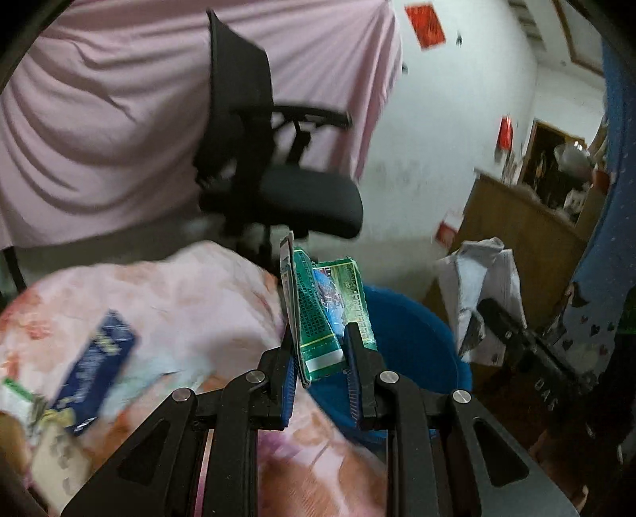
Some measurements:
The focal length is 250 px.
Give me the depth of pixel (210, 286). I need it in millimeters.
The camera sees pixel (210, 286) at a depth of 227 mm.
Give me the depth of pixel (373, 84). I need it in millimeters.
The camera sees pixel (373, 84) at a depth of 855 mm.
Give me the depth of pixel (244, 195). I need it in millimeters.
The camera sees pixel (244, 195) at a depth of 456 mm.
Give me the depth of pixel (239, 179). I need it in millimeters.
The camera sees pixel (239, 179) at a depth of 434 mm.
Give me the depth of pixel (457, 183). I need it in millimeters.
The camera sees pixel (457, 183) at a depth of 1841 mm.
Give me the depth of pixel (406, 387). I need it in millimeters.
The camera sees pixel (406, 387) at a depth of 68 mm.
